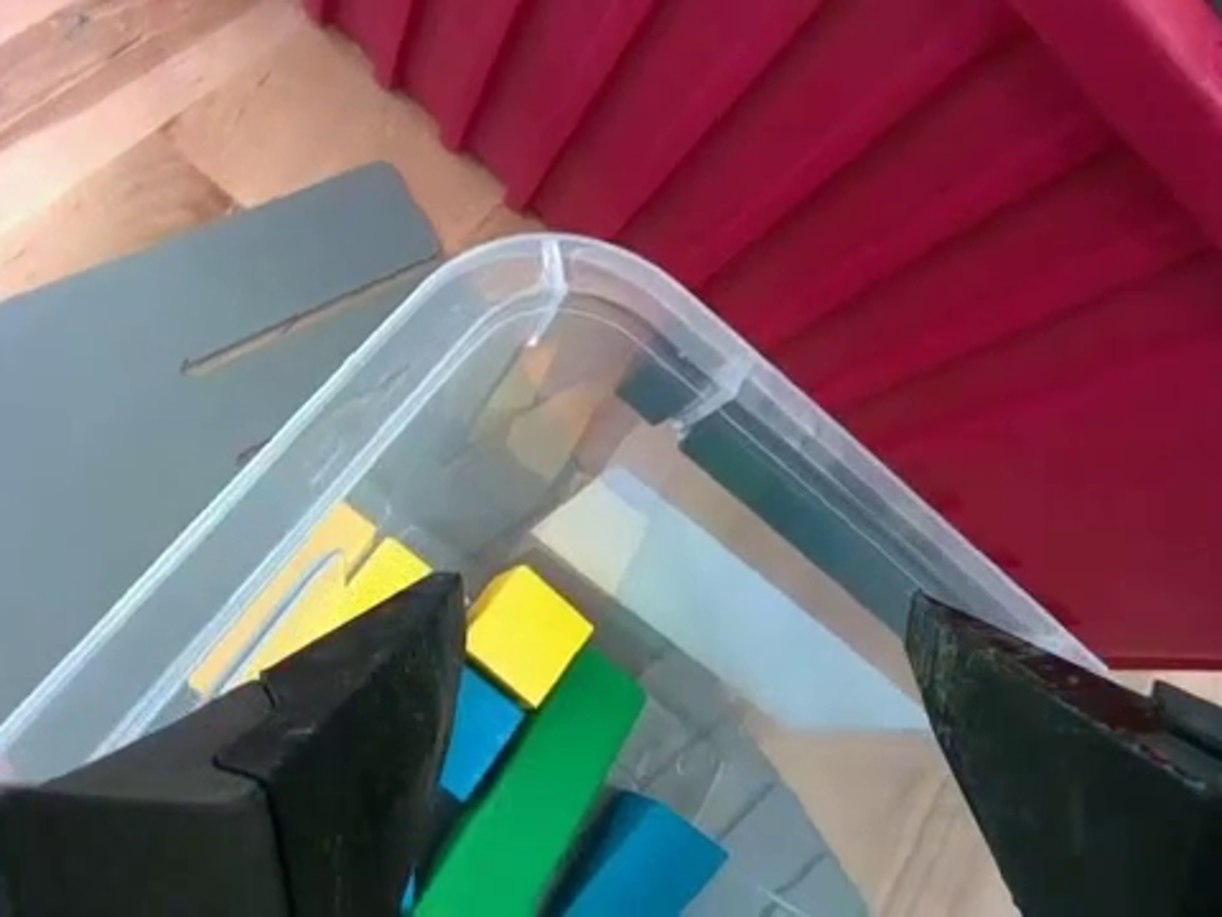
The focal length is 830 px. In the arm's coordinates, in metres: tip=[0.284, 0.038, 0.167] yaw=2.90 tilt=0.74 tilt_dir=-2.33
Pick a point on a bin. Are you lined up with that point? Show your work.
Bin: pixel (665, 454)
Going straight down, the gripper lands at: (409, 666)
Error right in the image ≈ 0.025 m
Error up in the image ≈ 0.038 m
Image right, in the arm's axes = (cos(yaw), sin(yaw)) = (cos(2.90), sin(2.90)) = (-0.971, 0.239)
Image up, in the arm's axes = (-sin(yaw), cos(yaw)) = (-0.239, -0.971)
Move = error right × image right + error up × image up = 0.025 × (-0.971, 0.239) + 0.038 × (-0.239, -0.971) = (-0.033, -0.031) m
Goal = tip + move = (0.284, 0.038) + (-0.033, -0.031) = (0.251, 0.007) m
Distance to move = √((-0.033)² + (-0.031)²) = 0.045 m
Lined up (within 0.02 m)? 0.045 ≥ 0.02, so no
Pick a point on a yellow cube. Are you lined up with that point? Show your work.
Yellow cube: pixel (530, 627)
Going straight down, the gripper lands at: (409, 666)
Error right in the image ≈ 0.023 m
Error up in the image ≈ 0.009 m
Image right, in the arm's axes = (cos(yaw), sin(yaw)) = (cos(2.90), sin(2.90)) = (-0.971, 0.239)
Image up, in the arm's axes = (-sin(yaw), cos(yaw)) = (-0.239, -0.971)
Move = error right × image right + error up × image up = 0.023 × (-0.971, 0.239) + 0.009 × (-0.239, -0.971) = (-0.024, -0.003) m
Goal = tip + move = (0.284, 0.038) + (-0.024, -0.003) = (0.260, 0.035) m
Distance to move = √((-0.024)² + (-0.003)²) = 0.024 m
Lined up (within 0.02 m)? 0.024 ≥ 0.02, so no
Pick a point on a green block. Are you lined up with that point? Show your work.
Green block: pixel (520, 829)
Going straight down, the gripper lands at: (409, 666)
Error right in the image ≈ 0.025 m
Error up in the image ≈ -0.045 m
Image right, in the arm's axes = (cos(yaw), sin(yaw)) = (cos(2.90), sin(2.90)) = (-0.971, 0.239)
Image up, in the arm's axes = (-sin(yaw), cos(yaw)) = (-0.239, -0.971)
Move = error right × image right + error up × image up = 0.025 × (-0.971, 0.239) + (-0.045) × (-0.239, -0.971) = (-0.014, 0.050) m
Goal = tip + move = (0.284, 0.038) + (-0.014, 0.050) = (0.270, 0.088) m
Distance to move = √((-0.014)² + 0.050²) = 0.052 m
Lined up (within 0.02 m)? 0.052 ≥ 0.02, so no
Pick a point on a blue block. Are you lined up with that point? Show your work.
Blue block: pixel (655, 857)
Going straight down, the gripper lands at: (409, 666)
Error right in the image ≈ 0.067 m
Error up in the image ≈ -0.056 m
Image right, in the arm's axes = (cos(yaw), sin(yaw)) = (cos(2.90), sin(2.90)) = (-0.971, 0.239)
Image up, in the arm's axes = (-sin(yaw), cos(yaw)) = (-0.239, -0.971)
Move = error right × image right + error up × image up = 0.067 × (-0.971, 0.239) + (-0.056) × (-0.239, -0.971) = (-0.052, 0.070) m
Goal = tip + move = (0.284, 0.038) + (-0.052, 0.070) = (0.232, 0.108) m
Distance to move = √((-0.052)² + 0.070²) = 0.087 m
Lined up (within 0.02 m)? 0.087 ≥ 0.02, so no
